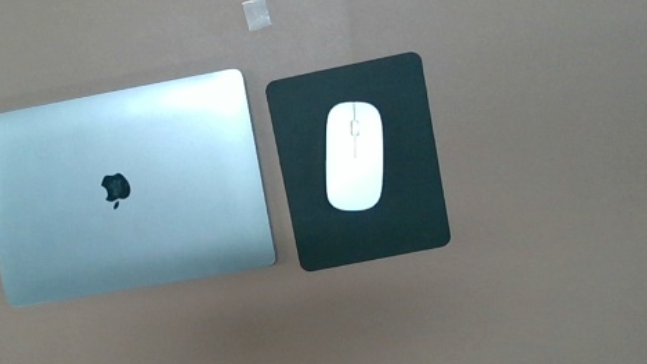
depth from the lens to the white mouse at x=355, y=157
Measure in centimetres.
It's about 56.0 centimetres away.
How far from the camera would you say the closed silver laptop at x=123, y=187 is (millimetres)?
I'd say 568 millimetres.
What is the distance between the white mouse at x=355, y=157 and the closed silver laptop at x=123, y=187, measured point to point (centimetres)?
It's about 24.6 centimetres.
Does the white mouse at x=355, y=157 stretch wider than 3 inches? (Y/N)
N.
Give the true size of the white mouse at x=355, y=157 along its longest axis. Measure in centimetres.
close to 11.3 centimetres
